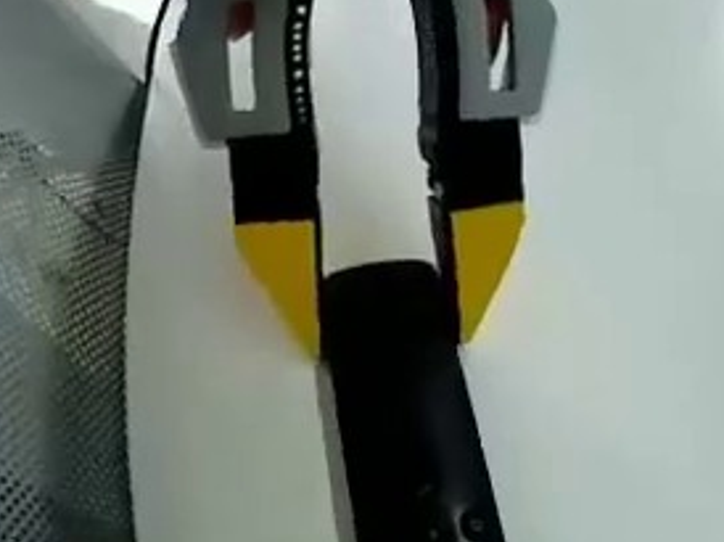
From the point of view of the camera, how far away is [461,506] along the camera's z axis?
131 mm

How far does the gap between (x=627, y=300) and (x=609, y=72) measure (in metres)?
0.154

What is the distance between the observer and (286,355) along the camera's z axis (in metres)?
0.176

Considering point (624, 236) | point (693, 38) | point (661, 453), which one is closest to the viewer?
point (661, 453)

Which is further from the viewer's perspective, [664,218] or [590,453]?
[664,218]

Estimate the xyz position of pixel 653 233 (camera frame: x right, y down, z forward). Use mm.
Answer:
(114, -18, 199)

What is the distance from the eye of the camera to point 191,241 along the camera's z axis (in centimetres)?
20.8

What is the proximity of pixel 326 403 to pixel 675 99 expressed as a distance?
242 mm

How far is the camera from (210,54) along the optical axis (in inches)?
4.94

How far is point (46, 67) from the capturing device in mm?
214

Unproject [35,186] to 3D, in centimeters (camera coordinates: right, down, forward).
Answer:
(-12.8, -3.8, 19.0)

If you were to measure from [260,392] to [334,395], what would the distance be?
0.024 meters

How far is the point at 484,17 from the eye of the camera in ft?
0.406

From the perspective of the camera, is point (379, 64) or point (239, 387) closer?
point (239, 387)

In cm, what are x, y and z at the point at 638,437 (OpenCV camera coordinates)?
(8.5, 5.0, 15.1)

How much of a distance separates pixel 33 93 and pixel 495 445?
22.9cm

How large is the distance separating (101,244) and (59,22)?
12.6 cm

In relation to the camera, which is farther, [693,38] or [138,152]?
[693,38]

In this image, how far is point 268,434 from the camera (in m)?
0.160

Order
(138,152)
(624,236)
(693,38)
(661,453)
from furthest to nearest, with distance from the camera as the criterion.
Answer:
(693,38) → (138,152) → (624,236) → (661,453)

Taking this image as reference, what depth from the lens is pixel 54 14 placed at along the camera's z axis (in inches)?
8.92

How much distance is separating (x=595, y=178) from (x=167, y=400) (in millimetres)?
186

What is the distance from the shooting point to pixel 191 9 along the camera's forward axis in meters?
0.119
